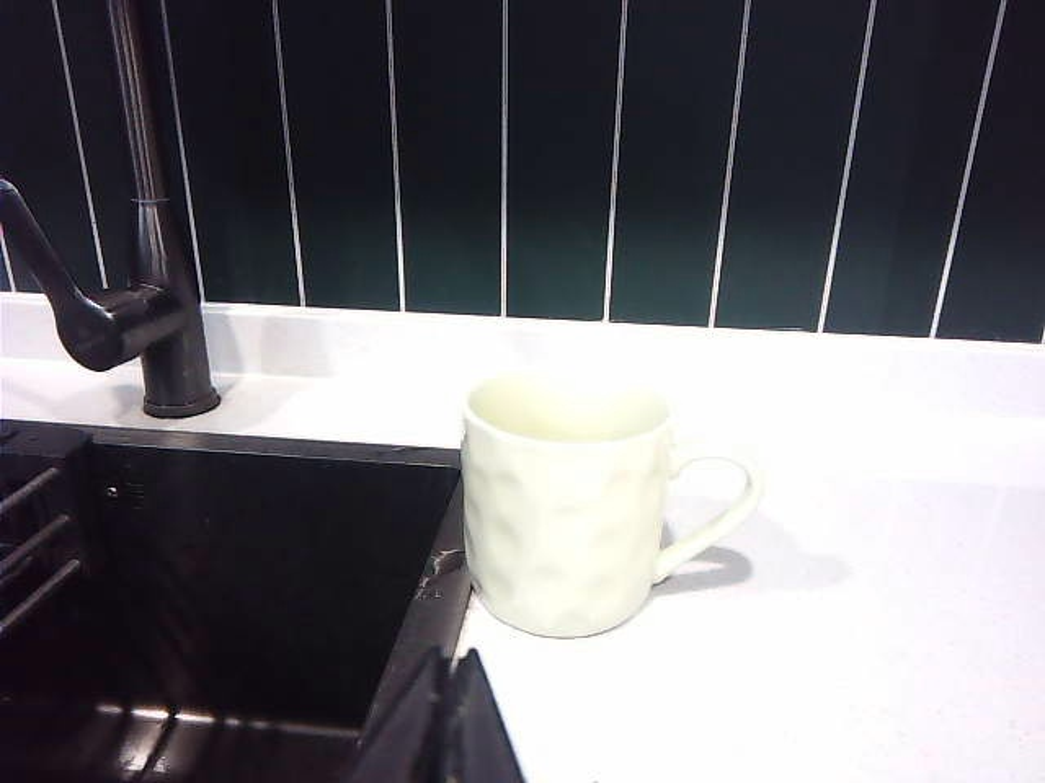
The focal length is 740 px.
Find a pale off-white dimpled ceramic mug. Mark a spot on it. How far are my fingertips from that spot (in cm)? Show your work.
Where the fingertips would meet: pixel (462, 678), depth: about 9.6 cm
Pale off-white dimpled ceramic mug: pixel (572, 460), depth: about 27.2 cm
Forward = object depth - fingertip depth = 27.2 - 9.6 = 17.6 cm
Right of the fingertips: about 2.4 cm
Down from the fingertips: about -1.1 cm
Distance = sqrt(forward^2 + right^2 + down^2) = sqrt(17.6^2 + 2.4^2 + (-1.1)^2) = 17.8 cm
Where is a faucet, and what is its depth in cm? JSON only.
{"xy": [151, 318], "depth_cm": 46.4}
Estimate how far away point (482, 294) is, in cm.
55.3
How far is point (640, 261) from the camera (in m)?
0.533
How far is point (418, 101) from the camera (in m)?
0.507
